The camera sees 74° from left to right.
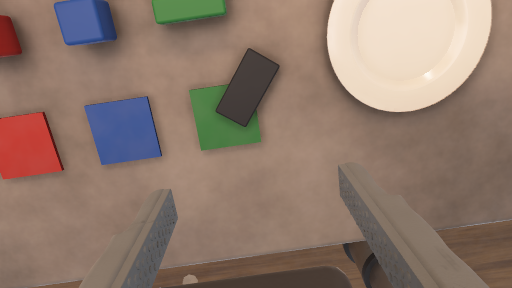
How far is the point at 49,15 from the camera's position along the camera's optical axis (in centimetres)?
44.7

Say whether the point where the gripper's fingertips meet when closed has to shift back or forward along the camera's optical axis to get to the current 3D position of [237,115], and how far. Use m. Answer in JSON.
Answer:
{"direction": "forward", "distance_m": 0.313}

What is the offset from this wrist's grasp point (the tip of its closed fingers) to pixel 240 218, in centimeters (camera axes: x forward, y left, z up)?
(37.8, 2.5, -9.6)

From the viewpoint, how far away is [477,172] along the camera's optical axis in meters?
0.533

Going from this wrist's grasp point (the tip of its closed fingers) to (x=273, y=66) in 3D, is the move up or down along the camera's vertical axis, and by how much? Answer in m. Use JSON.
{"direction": "up", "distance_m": 0.129}

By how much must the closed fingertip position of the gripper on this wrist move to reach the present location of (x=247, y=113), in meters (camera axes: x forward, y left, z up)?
(0.312, 0.012, 0.067)

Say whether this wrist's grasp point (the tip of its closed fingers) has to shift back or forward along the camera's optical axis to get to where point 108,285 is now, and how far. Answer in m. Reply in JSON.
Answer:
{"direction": "back", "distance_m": 0.067}

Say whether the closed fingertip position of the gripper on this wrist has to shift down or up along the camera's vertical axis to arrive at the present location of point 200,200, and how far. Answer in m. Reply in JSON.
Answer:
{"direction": "down", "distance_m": 0.065}

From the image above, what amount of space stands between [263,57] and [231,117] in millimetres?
94

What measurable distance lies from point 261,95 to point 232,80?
45mm

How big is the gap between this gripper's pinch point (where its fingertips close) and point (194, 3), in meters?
0.329

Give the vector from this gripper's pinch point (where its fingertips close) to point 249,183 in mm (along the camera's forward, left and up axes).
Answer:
(360, 10, -38)

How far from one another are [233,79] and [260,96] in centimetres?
4.4

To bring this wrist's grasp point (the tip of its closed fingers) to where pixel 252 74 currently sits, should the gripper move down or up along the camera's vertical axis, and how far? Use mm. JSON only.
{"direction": "up", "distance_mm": 118}

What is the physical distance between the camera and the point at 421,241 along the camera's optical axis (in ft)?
0.324

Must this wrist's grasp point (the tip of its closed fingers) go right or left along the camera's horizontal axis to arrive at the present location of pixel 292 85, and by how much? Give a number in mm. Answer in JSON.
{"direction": "right", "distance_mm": 52}

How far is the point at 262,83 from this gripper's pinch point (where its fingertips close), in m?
0.319

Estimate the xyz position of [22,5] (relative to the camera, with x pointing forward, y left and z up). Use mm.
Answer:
(442, 304, 180)

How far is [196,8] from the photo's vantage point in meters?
0.421

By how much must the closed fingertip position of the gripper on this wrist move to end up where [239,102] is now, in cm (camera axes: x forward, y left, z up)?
(30.7, 2.3, 8.1)
